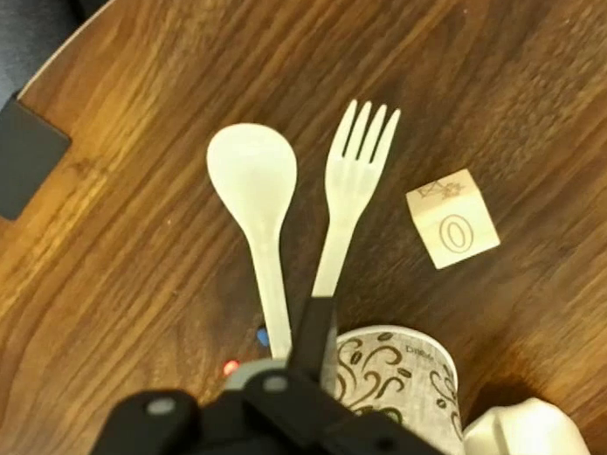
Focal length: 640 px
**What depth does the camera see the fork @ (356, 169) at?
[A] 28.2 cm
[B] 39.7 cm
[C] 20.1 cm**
A

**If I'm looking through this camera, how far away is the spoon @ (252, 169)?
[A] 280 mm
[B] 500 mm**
A

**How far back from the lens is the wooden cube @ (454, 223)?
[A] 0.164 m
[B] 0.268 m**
B

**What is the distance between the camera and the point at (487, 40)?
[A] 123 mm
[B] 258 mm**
B

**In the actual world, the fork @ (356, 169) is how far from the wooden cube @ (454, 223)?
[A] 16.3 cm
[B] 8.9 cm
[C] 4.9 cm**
C

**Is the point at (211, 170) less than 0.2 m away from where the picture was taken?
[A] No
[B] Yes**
A

